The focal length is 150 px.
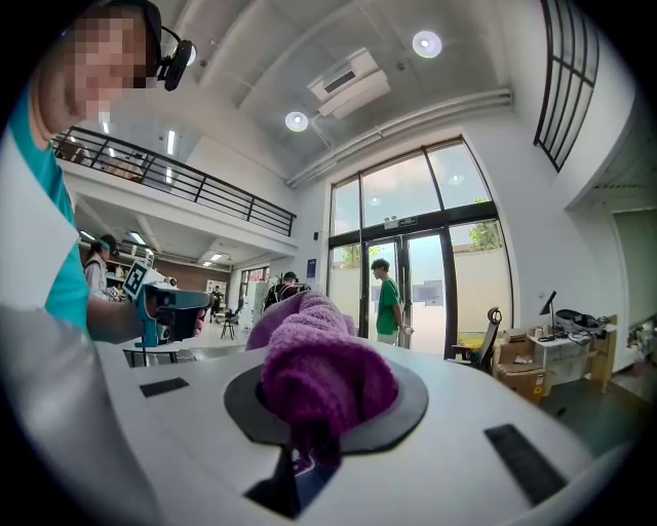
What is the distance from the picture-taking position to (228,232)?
2.999 m

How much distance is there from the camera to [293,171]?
186.15 inches

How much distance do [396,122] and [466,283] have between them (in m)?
3.418

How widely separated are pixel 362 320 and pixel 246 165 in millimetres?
4950

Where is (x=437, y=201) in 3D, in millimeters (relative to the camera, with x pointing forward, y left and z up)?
(2521, -2049, 1113)

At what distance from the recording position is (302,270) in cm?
399.7

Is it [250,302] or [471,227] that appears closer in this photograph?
[471,227]

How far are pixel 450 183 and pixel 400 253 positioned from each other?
172.4 centimetres

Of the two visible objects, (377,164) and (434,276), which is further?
(377,164)

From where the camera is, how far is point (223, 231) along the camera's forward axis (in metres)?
2.910

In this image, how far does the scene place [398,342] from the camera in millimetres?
2496

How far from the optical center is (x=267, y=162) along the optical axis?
4.046m

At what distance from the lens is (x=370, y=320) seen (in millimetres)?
2968

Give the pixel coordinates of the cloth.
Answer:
[322, 380]

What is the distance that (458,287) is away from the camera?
208.9 cm

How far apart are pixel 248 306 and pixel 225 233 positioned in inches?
133.19

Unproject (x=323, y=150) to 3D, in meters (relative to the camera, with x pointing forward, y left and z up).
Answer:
(4.248, 0.219, 3.420)

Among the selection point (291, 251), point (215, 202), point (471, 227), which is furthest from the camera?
point (291, 251)
